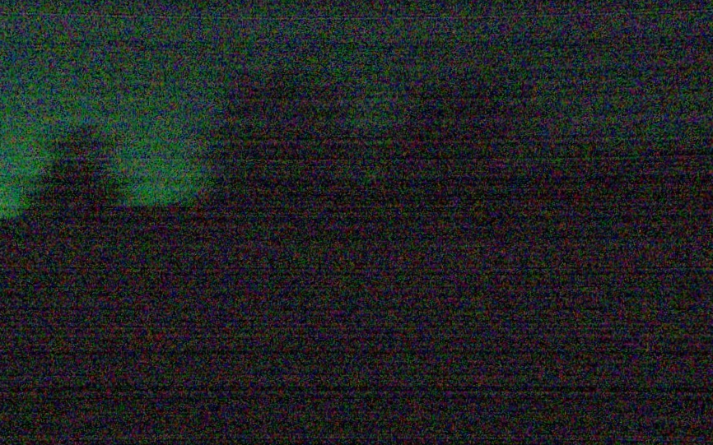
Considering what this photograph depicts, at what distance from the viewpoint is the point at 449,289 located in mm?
16110

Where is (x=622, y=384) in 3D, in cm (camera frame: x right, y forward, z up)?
(400, 1218, -236)

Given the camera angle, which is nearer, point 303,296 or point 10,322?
point 303,296

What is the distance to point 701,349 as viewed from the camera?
1217cm

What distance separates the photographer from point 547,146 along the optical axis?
1858cm

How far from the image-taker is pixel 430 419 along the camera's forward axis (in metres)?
12.1

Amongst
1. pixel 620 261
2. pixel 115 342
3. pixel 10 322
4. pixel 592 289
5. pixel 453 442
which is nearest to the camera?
pixel 453 442

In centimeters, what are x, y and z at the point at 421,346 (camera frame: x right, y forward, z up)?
(119, 1468, -219)

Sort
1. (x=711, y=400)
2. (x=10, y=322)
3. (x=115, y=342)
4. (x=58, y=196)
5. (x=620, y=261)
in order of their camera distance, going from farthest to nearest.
(x=58, y=196) > (x=10, y=322) > (x=115, y=342) > (x=620, y=261) > (x=711, y=400)

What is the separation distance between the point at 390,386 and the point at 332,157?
18080 millimetres

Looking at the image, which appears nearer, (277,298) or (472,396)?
(472,396)

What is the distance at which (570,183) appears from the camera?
18095mm

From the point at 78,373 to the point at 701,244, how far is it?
13.4 meters

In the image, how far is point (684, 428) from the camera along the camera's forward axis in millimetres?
10698

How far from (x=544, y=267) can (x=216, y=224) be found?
10.4 meters

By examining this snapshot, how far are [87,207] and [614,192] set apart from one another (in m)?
15.4

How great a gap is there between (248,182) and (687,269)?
39.0ft

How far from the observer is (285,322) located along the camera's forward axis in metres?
17.2

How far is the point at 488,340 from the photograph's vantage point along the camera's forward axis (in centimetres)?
1430

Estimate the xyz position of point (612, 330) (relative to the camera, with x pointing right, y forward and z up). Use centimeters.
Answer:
(420, 1334, -171)

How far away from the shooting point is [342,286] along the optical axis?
19.1 m

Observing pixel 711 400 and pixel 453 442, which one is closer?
pixel 453 442

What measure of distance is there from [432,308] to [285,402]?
4.41 meters
